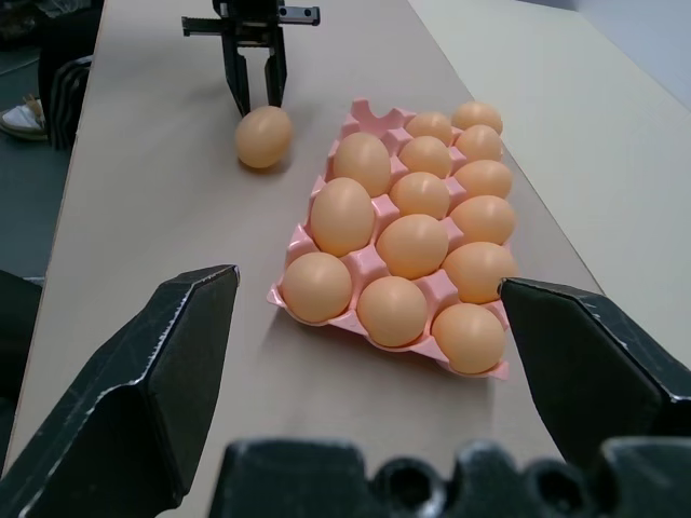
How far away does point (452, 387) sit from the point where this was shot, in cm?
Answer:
around 24.4 cm
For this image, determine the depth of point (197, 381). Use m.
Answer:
around 0.072 m
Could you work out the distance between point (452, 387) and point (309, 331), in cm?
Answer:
around 8.8 cm
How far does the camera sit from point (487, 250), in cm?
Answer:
around 26.1 cm
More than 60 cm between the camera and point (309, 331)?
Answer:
no
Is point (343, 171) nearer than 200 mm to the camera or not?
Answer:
no
